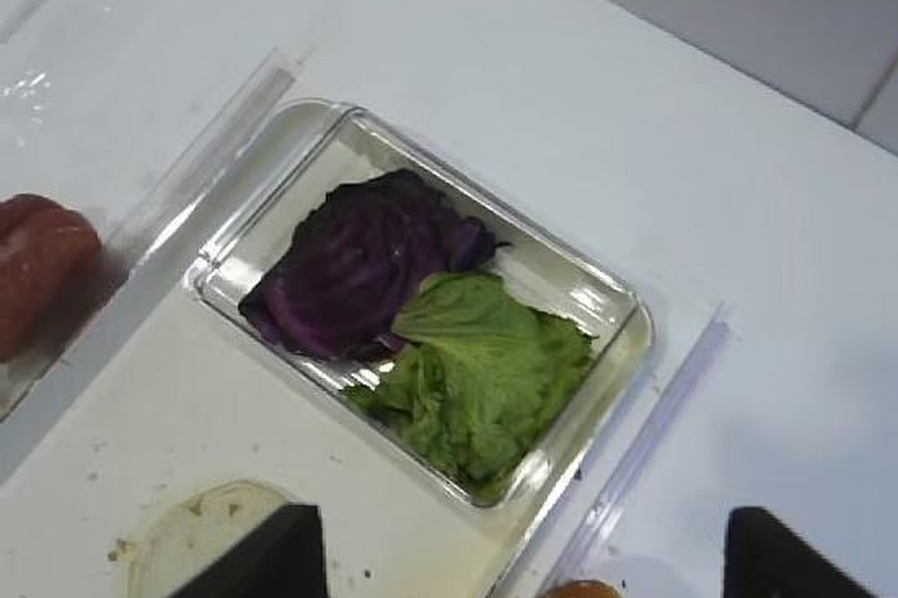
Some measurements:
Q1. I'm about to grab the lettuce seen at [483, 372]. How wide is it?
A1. 9.6 centimeters

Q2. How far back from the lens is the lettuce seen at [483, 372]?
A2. 40.2 centimeters

